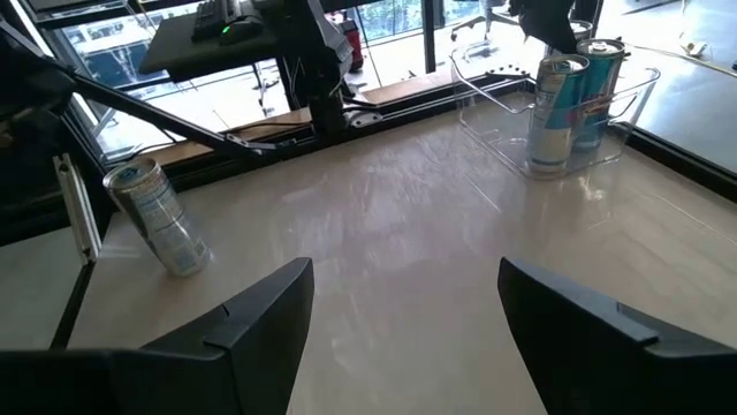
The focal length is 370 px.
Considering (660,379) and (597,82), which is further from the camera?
(597,82)

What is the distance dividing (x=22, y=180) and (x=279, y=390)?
692 mm

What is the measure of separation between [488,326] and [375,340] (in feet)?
0.34

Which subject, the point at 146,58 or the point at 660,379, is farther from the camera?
the point at 146,58

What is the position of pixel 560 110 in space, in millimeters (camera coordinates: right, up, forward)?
(213, 113, 428)

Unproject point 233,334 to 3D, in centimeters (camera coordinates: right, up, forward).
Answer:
(-2.4, -2.1, 6.3)

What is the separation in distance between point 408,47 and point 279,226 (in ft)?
10.03

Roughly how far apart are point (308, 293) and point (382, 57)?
3.28 m

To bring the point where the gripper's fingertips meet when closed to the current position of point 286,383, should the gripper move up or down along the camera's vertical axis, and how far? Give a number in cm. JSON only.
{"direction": "down", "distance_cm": 2.1}

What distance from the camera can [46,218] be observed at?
562mm

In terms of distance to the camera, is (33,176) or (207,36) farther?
(207,36)

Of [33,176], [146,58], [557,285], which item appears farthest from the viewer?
[146,58]

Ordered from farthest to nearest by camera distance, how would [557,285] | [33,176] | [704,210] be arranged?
[33,176]
[704,210]
[557,285]

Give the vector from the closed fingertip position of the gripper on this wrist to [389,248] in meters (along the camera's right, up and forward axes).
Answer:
(0.006, -0.027, 0.323)

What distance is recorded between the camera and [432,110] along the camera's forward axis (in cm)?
65.9

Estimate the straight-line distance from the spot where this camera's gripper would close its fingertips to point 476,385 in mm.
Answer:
241

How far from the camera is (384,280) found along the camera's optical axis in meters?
0.40

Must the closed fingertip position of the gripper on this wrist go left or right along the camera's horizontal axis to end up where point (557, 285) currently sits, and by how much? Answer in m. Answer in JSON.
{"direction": "right", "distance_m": 0.031}

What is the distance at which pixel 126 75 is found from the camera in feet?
9.32

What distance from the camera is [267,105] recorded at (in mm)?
2770

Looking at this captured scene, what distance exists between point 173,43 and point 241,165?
2.528ft

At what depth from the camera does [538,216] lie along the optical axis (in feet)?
1.44

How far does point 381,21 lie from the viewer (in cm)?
308.3

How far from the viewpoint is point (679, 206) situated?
419mm

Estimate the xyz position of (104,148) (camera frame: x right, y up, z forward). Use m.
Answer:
(-0.417, 0.093, 0.569)

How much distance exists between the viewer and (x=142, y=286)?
43.9 centimetres

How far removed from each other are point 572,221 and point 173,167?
23.69 inches
